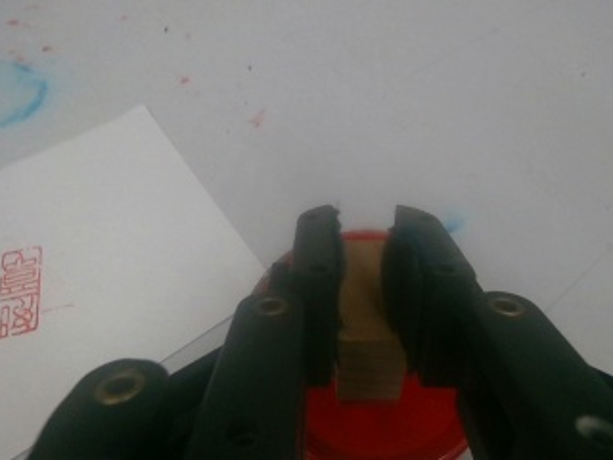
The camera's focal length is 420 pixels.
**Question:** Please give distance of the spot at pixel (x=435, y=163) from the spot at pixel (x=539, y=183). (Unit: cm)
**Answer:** around 4.5 centimetres

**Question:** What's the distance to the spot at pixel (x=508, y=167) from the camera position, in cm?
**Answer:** around 17.7 centimetres

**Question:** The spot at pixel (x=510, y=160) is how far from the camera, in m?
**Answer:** around 0.179 metres

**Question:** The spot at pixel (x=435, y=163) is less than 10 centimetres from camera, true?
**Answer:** no

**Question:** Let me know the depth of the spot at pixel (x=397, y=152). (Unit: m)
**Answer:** around 0.180 metres

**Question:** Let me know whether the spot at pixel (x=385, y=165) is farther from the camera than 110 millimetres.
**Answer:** yes

